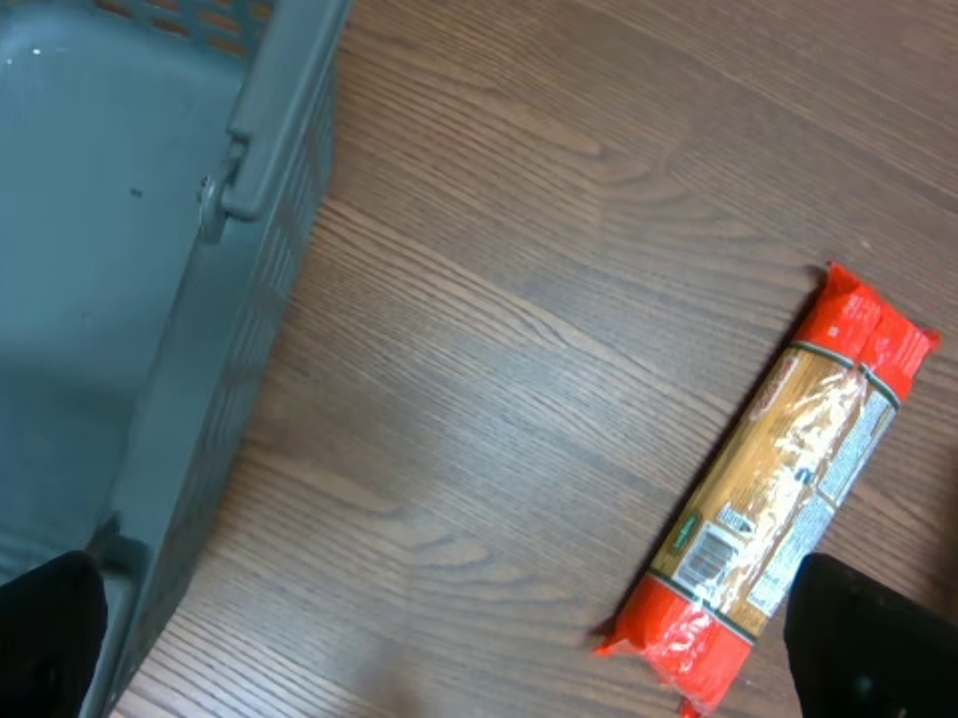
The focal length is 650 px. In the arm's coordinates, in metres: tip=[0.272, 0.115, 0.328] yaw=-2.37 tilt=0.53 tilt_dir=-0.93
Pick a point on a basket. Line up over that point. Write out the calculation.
Basket: at (62, 152)
Where the gripper would land: (394, 446)
Offset right in the image ≈ -0.217 m
Offset up in the image ≈ 0.186 m
Image right, in the arm's axes = (cos(yaw), sin(yaw)) = (cos(-2.37), sin(-2.37)) = (-0.717, -0.697)
Image up, in the arm's axes = (-sin(yaw), cos(yaw)) = (0.697, -0.717)
Move = offset right * image right + offset up * image up = -0.217 * (-0.717, -0.697) + 0.186 * (0.697, -0.717) = (0.285, 0.018) m
Goal = tip + move = (0.272, 0.115) + (0.285, 0.018) = (0.557, 0.133) m
Length of the move = sqrt(0.285^2 + 0.018^2) = 0.286 m
Already lined up (within 0.02 m)? 0.286 >= 0.02, so no
